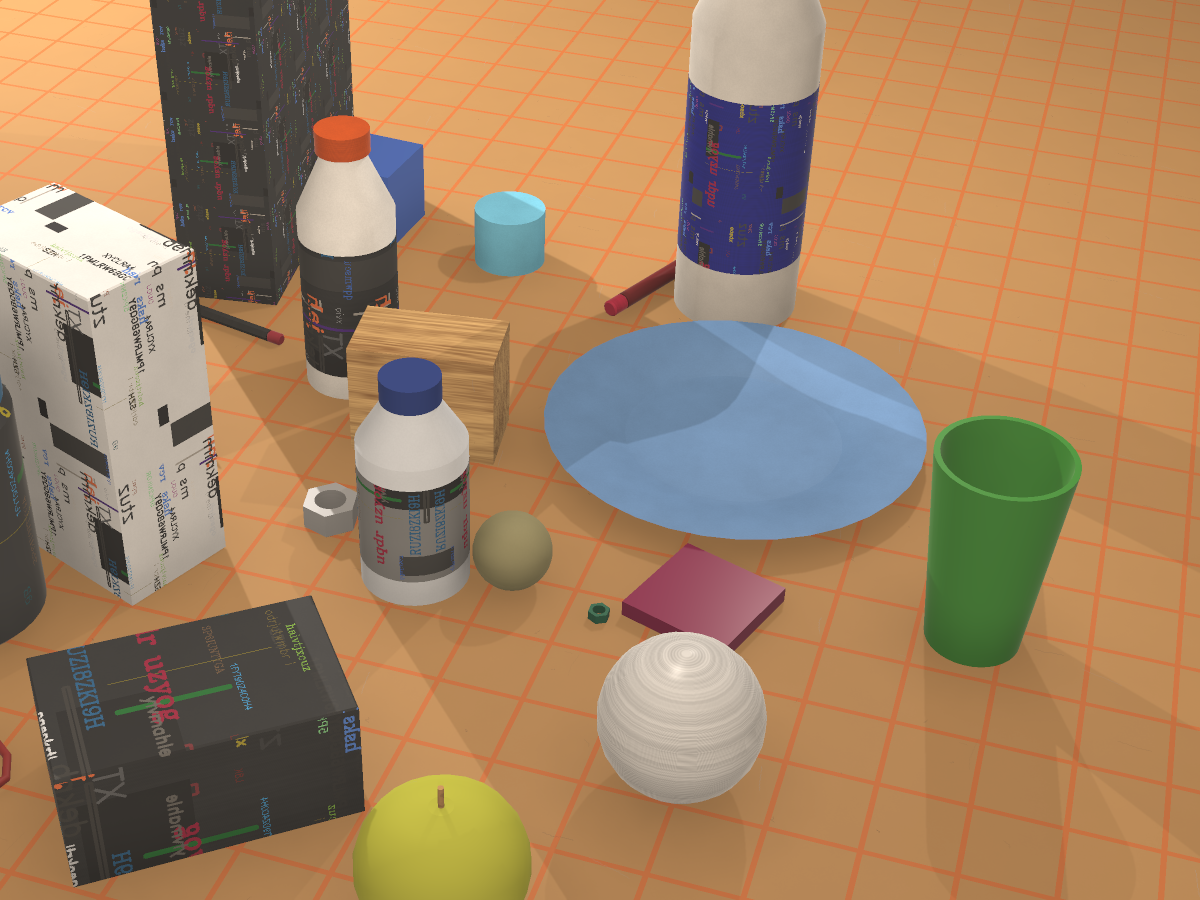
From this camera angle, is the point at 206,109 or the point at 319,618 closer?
the point at 319,618

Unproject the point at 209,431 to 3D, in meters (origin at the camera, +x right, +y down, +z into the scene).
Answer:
(-0.190, -0.009, 0.896)

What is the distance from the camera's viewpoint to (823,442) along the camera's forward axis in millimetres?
1028

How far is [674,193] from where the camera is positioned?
127.0cm

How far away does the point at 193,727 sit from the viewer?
0.75 m

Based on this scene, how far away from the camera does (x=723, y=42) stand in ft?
3.36

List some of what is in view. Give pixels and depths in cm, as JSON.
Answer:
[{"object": "bottle", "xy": [343, 248], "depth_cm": 99.6}, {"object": "plate", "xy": [735, 430], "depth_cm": 103.4}]

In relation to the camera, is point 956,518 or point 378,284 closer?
point 956,518

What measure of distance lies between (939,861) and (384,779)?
24.3 centimetres

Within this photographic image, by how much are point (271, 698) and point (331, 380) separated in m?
0.32

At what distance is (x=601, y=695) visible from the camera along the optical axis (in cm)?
79.3

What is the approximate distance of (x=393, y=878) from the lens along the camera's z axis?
0.70 m

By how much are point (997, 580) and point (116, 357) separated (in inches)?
16.24

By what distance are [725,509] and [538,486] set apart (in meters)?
0.10

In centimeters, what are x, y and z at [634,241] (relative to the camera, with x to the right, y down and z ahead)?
(2.3, -13.7, 121.4)

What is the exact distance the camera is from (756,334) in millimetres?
1101

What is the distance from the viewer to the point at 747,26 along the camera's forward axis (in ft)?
3.34

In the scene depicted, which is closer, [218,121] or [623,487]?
[623,487]
